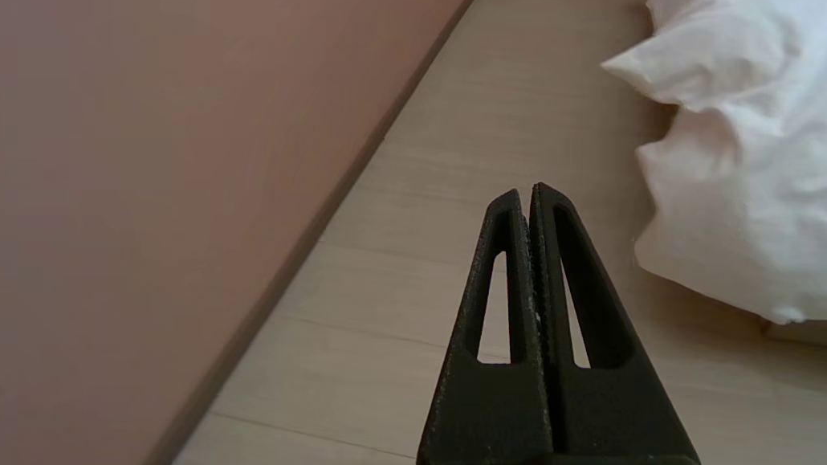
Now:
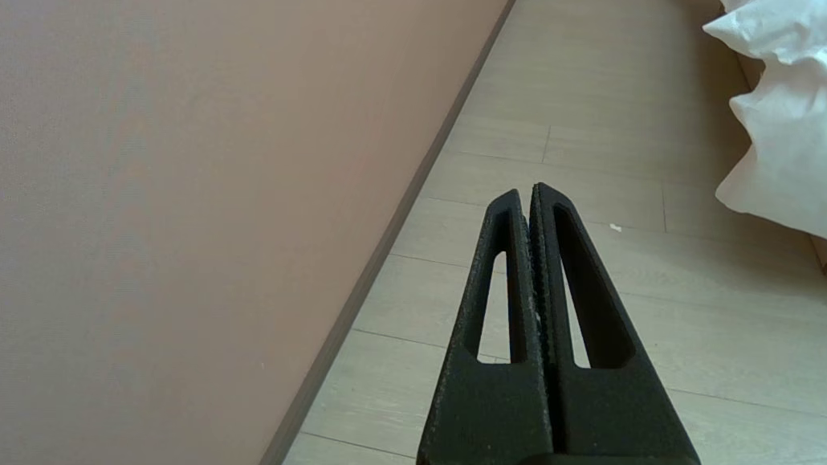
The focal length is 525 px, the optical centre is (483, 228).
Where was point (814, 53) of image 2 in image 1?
[720, 103]
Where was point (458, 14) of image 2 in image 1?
[370, 36]
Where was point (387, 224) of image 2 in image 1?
[267, 281]
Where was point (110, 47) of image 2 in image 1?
out of view
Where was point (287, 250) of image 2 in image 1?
[66, 353]
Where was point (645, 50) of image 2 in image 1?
[594, 66]
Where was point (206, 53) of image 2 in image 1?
out of view
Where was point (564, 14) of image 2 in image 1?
[513, 27]
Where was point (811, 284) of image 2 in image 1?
[746, 348]
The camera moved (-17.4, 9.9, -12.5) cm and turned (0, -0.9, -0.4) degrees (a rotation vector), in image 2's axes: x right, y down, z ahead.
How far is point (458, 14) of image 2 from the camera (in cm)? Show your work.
Match in image 1: (370, 36)
Lens distortion: small
With the camera's turn undone = (370, 36) rotated by (0, 0.9, 0.4) degrees = (380, 36)
Disparity in x = 380 - 458 = -78 px
Pixels from centre = 380 - 483 = -103 px
Depth = (focal length × move right - pixels from centre × move ahead) / disparity = (525 × (-17.4) - (-103) × (-12.5)) / (-78) = (-9135 - 1287.5) / (-78) = -10422.5 / (-78) = 133.6 cm
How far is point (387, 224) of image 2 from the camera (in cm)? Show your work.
Match in image 1: (267, 281)
Lens distortion: small
With the camera's turn undone = (267, 281) rotated by (0, 0.9, 0.4) degrees = (276, 279)
Disparity in x = 276 - 387 = -111 px
Pixels from centre = 276 - 483 = -207 px
Depth = (focal length × move right - pixels from centre × move ahead) / disparity = (525 × (-17.4) - (-207) × (-12.5)) / (-111) = (-9135 - 2587.5) / (-111) = -11722.5 / (-111) = 105.6 cm
